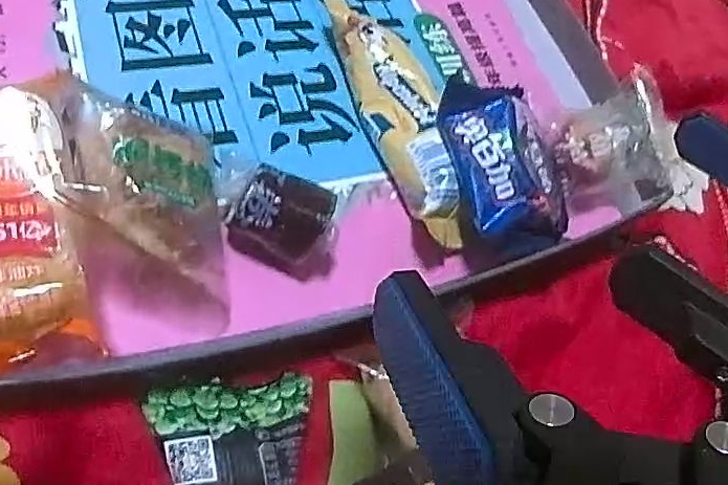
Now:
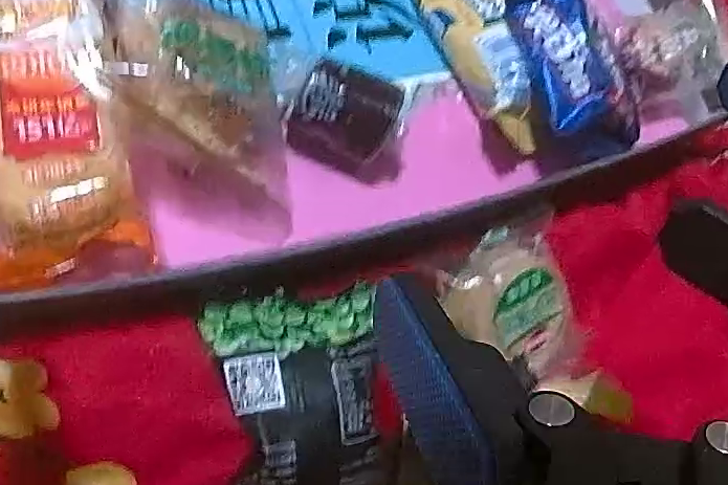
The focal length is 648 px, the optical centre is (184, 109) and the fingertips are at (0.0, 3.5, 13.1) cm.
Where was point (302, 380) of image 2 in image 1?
[233, 458]
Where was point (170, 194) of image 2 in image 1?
[119, 291]
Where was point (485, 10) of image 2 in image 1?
[420, 116]
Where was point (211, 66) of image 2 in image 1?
[157, 181]
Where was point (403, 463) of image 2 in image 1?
out of view
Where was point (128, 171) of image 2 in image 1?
[81, 274]
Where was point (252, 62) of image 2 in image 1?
[197, 174]
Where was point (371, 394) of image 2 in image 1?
[295, 470]
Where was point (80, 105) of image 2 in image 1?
[40, 210]
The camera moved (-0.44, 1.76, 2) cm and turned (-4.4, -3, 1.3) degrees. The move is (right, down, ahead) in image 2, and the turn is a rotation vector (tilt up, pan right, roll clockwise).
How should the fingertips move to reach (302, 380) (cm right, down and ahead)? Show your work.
In image 1: (233, 458)
Lens distortion: too large to triangulate
Depth ~ 14.1 cm
Right of the camera ~ 2.8 cm
Down from the camera ~ 6.4 cm
From the fingertips = (right, down, depth) - fingertips = (2.8, 6.4, 14.1) - (0.0, 3.5, 13.1) = (2.8, 2.9, 1.0) cm
If I closed now, would that point be between the fingertips? no
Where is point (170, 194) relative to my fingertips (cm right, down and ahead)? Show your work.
In image 1: (119, 291)
Lens distortion: too large to triangulate
Depth ~ 18.5 cm
Right of the camera = (x - centre x) * depth / focal length = (170 - 184) * 18.5 / 648 = -0.4 cm
Down from the camera = (y - centre y) * depth / focal length = (194 - 109) * 18.5 / 648 = 2.4 cm
From the fingertips = (right, down, depth) - fingertips = (-0.4, 2.4, 18.5) - (0.0, 3.5, 13.1) = (-0.4, -1.1, 5.4) cm
If I closed now, would that point be between the fingertips? no
